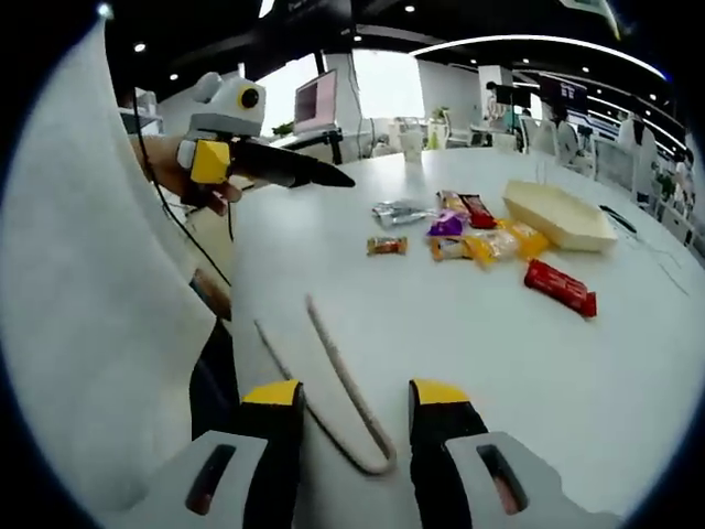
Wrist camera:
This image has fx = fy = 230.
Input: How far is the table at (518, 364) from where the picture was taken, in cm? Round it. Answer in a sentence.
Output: Measured from the camera, the table at (518, 364) is 12 cm away.
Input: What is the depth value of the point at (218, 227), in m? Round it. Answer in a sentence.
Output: From the lens, the point at (218, 227) is about 2.66 m away.
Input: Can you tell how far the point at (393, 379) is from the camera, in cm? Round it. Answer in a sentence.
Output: From the lens, the point at (393, 379) is about 13 cm away.
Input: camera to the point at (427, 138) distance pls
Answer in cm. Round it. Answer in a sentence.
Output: From the viewpoint of this photo, the point at (427, 138) is 352 cm away.
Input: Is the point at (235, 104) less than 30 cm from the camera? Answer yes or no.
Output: yes
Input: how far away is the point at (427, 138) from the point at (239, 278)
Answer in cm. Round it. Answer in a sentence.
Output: Going straight from the point at (239, 278) to the point at (427, 138) covers 430 cm.
